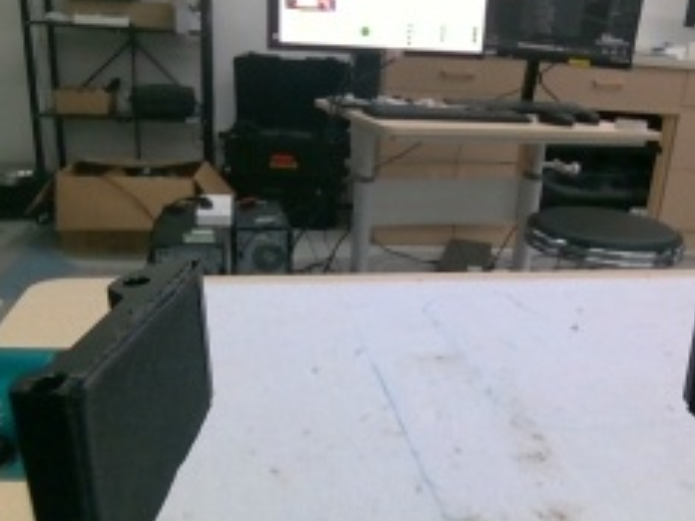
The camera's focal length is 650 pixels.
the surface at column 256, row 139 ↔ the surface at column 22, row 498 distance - 2.65m
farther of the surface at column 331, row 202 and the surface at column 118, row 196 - the surface at column 331, row 202
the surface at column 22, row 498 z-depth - 0.27m
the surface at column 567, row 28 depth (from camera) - 1.89m
